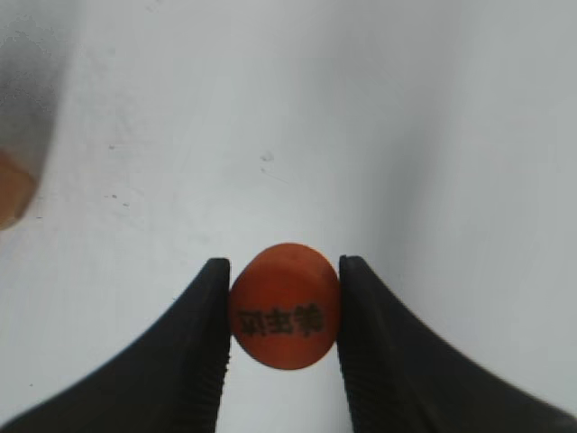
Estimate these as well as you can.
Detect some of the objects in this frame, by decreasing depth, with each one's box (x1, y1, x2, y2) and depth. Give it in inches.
1. orange object: [0, 151, 35, 229], 11.7 in
2. orange object: [229, 244, 340, 370], 4.1 in

